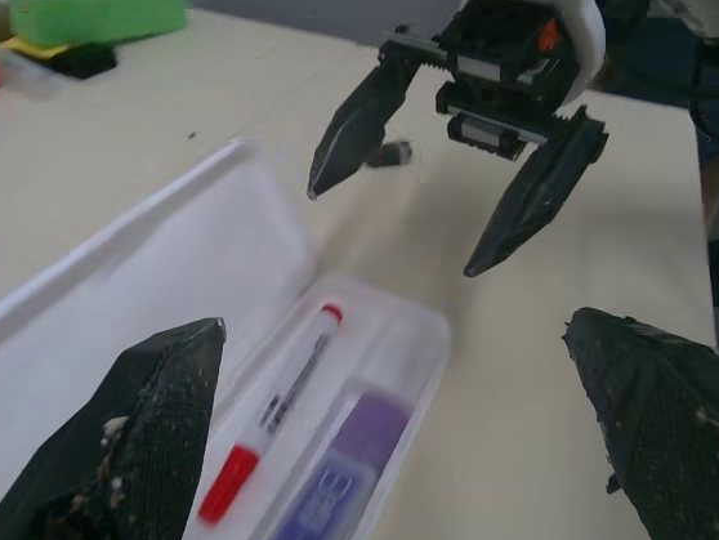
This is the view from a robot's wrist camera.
The distance from the camera to point column 482, row 99 is 19.9 centimetres.
In this image, the depth of point column 267, row 230 is roughly 27.6 centimetres.
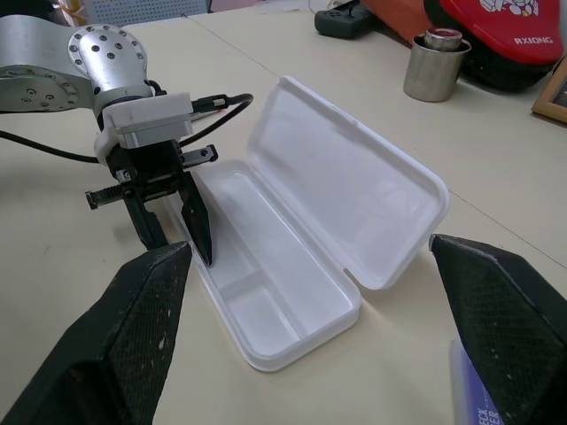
The distance from the camera to point column 512, row 282 is 6.8 centimetres.
In this image, the depth of point column 269, row 158 is roughly 32.9 centimetres.
